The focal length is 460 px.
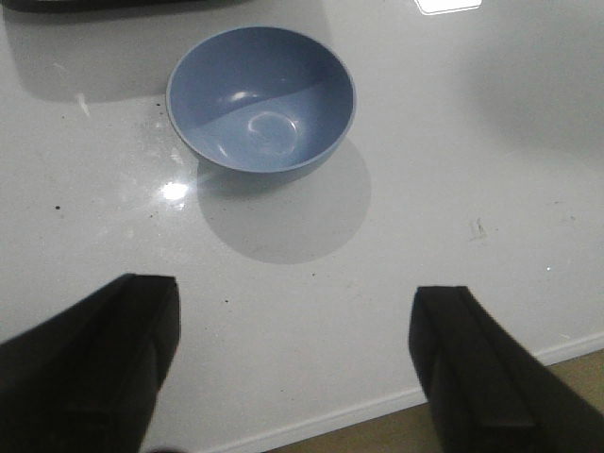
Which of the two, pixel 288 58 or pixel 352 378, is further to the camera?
pixel 288 58

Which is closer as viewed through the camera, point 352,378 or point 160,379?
point 160,379

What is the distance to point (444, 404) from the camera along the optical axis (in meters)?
0.086

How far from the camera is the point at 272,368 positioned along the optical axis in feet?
0.977

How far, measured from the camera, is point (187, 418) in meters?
0.281

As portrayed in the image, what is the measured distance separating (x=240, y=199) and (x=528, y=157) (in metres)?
0.240

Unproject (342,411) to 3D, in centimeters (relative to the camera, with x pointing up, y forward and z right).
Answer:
(-12.8, 28.8, 2.4)

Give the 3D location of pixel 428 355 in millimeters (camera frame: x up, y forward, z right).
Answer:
(-31, 96, 26)

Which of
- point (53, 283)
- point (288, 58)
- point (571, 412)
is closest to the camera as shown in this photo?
point (571, 412)

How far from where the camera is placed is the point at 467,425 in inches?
2.96

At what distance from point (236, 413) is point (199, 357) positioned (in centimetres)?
4.2

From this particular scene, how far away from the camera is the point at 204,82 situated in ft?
1.196

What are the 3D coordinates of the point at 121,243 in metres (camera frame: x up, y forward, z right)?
(-0.027, 0.331, -0.129)

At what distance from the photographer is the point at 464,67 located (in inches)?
17.04

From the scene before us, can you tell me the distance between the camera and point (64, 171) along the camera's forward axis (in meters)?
0.356

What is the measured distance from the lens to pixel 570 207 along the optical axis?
367 mm

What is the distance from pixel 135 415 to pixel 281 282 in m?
0.243

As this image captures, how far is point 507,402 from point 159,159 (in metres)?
0.333

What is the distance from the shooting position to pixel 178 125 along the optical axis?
0.325 metres

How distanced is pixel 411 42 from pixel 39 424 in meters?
0.444

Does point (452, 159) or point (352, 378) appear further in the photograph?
point (452, 159)

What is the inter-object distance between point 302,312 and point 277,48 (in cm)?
20.8

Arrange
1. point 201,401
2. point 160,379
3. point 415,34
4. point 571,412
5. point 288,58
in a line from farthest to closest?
point 415,34 → point 288,58 → point 201,401 → point 160,379 → point 571,412
